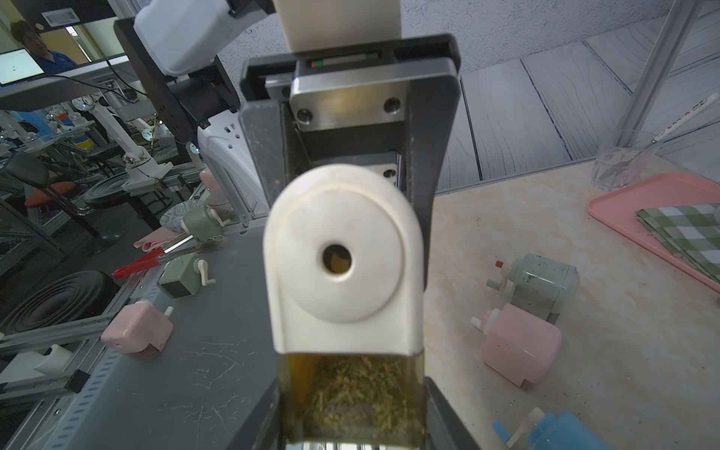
Distance from camera to the spot at (475, 95): does it exceed 90 cm?
(1) No
(2) Yes
Answer:
1
What's the camera's distance to the spot at (378, 188)?
(1) 7 cm
(2) 11 cm
Answer:
1
Compute the depth of the spot at (617, 110) in camera coordinates.
(1) 35 cm
(2) 60 cm
(3) 21 cm
Answer:
2
At what distance from the camera does the spot at (494, 414) appear?
(1) 110 cm
(2) 16 cm
(3) 57 cm
(4) 30 cm
Answer:
4
depth of the spot at (604, 226)
(1) 89 cm
(2) 45 cm
Answer:
2
